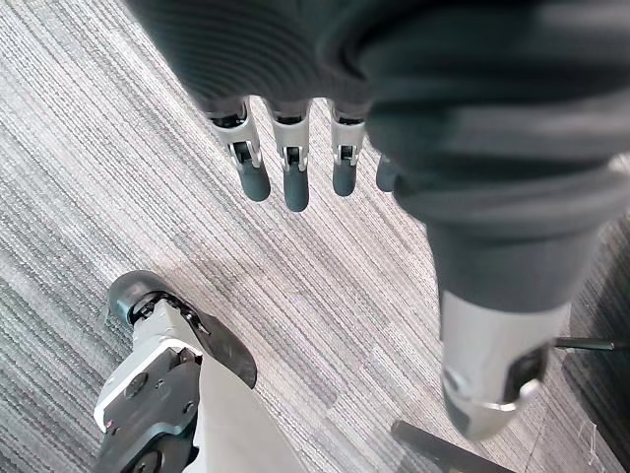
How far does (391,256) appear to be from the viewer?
47.3 centimetres

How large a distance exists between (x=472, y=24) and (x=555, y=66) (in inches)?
0.50

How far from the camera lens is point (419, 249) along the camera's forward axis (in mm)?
496

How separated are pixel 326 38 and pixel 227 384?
0.447ft

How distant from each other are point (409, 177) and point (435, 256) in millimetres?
19

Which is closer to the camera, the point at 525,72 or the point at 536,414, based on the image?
the point at 525,72

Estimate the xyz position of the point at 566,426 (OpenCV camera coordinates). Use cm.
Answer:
(44.9, 33.8, 55.1)

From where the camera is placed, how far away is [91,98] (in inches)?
13.91

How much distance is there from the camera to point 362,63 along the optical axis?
0.175 feet

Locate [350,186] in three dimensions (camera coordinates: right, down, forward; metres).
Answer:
(0.016, -0.034, 0.176)

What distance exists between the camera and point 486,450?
480mm

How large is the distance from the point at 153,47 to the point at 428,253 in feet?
1.62

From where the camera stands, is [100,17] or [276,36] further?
[100,17]

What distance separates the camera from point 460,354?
0.06m

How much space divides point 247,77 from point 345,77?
0.02 metres

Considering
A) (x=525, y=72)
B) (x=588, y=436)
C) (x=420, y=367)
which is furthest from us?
(x=588, y=436)

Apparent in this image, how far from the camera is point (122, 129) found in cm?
36.3

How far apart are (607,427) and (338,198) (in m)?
0.73

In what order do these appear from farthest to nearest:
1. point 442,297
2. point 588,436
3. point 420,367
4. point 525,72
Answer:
point 588,436, point 420,367, point 442,297, point 525,72

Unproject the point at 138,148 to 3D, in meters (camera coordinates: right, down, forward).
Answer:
(-0.230, -0.118, 0.367)

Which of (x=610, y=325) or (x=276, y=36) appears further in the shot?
(x=610, y=325)

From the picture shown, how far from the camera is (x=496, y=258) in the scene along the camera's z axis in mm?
53

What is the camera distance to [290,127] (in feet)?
0.42
